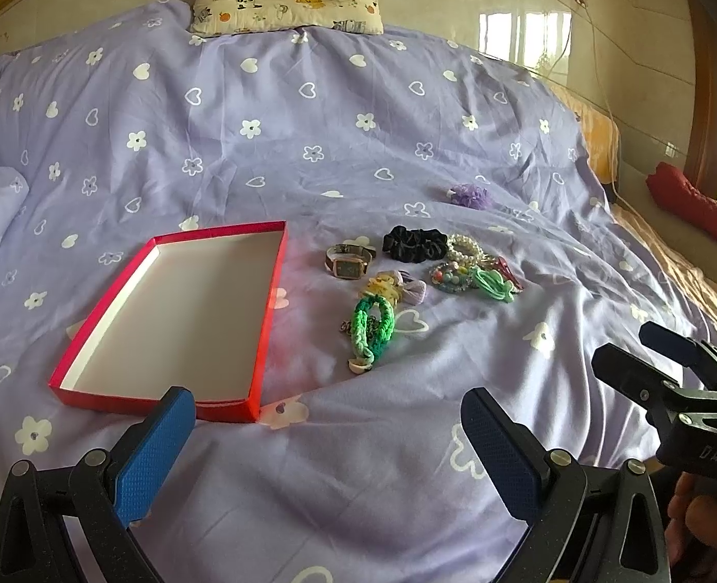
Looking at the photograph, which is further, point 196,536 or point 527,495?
point 196,536

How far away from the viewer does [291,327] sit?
0.289 m

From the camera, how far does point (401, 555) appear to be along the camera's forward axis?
5.16 inches

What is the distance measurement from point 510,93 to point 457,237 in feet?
1.829

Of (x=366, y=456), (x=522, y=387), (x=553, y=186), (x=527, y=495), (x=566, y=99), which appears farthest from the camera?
(x=566, y=99)

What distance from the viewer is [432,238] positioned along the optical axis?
1.360 feet

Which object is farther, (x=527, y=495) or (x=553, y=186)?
(x=553, y=186)

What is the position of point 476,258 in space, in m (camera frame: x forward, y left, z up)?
(0.397, -0.156, 0.044)

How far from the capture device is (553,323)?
28.8 centimetres

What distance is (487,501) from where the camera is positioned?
158mm

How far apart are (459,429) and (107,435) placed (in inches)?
9.89

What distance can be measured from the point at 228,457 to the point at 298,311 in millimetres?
175

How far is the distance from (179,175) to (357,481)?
1.950 ft

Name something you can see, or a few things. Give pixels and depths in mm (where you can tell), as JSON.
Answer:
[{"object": "square watch", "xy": [348, 264], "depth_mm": 360}, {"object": "purple scrunchie", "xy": [470, 196], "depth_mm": 527}, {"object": "black scrunchie", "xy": [414, 244], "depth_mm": 408}, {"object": "red cushion", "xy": [693, 207]}, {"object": "shallow red box", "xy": [270, 290], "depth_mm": 286}, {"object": "green braided bracelet", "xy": [373, 323]}]

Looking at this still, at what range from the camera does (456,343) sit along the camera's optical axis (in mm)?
269

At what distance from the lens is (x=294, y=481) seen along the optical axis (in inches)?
5.97

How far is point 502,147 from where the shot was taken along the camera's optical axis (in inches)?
25.73

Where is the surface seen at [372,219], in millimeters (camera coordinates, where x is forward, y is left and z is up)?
(459, -21, 105)
